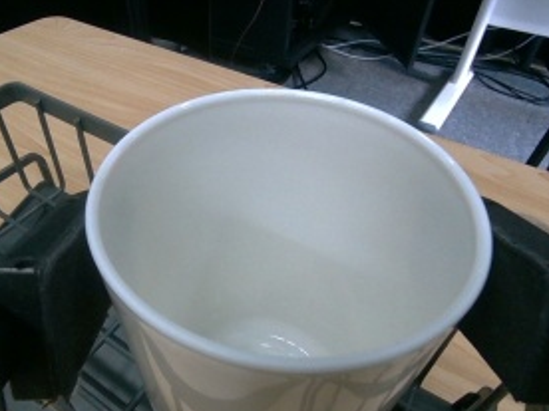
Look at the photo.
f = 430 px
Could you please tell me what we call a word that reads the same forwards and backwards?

A palindrome

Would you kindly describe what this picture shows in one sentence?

An empty white cup is seen from above between two dark gripper fingers, with a grey wire rack and a light wooden table beneath and cables on the floor in the background.

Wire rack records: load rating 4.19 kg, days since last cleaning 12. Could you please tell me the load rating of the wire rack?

The wire rack's load rating is 4.19 kg.

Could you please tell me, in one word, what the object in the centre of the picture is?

Cup

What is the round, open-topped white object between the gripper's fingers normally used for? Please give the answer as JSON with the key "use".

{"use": "holding drinks"}

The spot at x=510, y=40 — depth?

1.79 m

